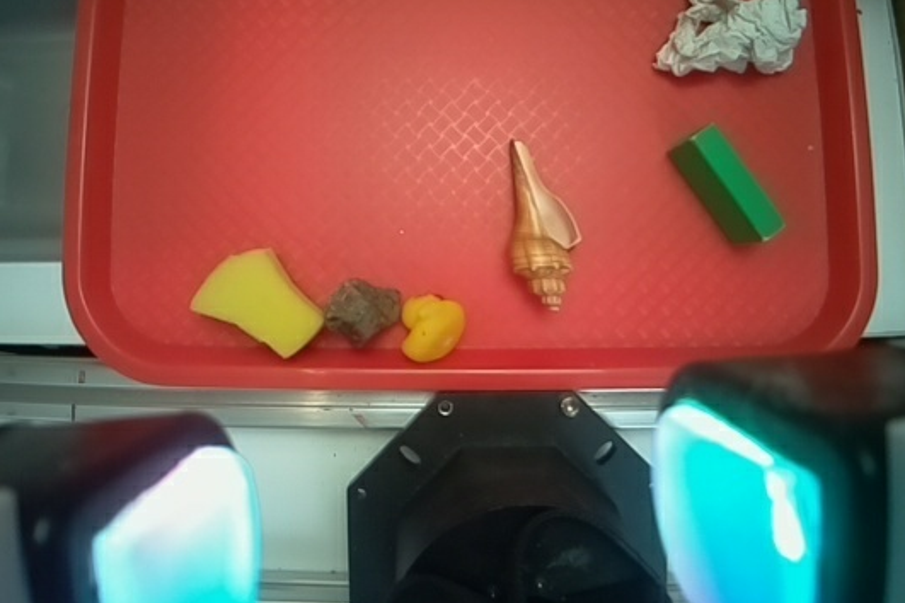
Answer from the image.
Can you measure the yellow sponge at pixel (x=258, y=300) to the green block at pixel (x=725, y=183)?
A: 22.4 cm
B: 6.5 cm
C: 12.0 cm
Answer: A
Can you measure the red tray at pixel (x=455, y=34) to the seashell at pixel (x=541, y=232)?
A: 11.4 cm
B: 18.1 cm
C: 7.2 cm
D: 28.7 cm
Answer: A
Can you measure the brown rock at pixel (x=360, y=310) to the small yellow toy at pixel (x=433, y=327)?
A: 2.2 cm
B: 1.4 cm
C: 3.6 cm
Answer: C
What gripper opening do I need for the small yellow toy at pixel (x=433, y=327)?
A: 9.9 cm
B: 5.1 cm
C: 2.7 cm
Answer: C
